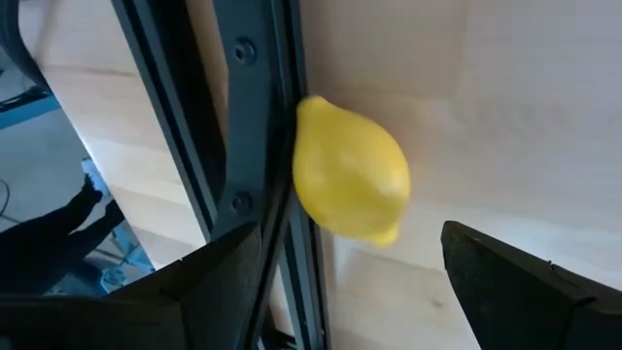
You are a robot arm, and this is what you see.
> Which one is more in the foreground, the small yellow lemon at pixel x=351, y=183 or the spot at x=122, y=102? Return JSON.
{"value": "small yellow lemon at pixel x=351, y=183"}
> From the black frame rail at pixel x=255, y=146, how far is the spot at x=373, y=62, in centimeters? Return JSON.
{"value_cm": 5.4}
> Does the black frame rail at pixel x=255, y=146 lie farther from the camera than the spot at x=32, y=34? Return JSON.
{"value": false}
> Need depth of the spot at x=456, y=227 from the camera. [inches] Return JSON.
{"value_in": 3.7}
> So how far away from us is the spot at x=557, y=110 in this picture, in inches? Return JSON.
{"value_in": 4.0}
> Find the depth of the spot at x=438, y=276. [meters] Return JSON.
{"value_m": 0.166}
